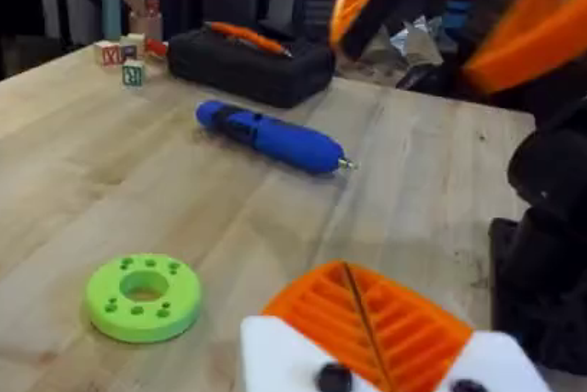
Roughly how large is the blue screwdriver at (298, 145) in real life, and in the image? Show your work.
Real span ≈ 21.4 cm
Edge pixels: (199, 107), (355, 168)
Span in the image = √((355 - 199)² + (168 - 107)²) = 168 px
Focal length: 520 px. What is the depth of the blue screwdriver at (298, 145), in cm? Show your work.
Depth = focal length × real span / span in the image = 520 × 21.4 / 168 = 66.2 cm
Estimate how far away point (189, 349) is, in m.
0.383
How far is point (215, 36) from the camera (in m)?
0.841
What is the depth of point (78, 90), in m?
0.789
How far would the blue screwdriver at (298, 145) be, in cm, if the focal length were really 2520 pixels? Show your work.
Depth = focal length × real span / span in the image = 2520 × 21.4 / 168 = 321.0 cm
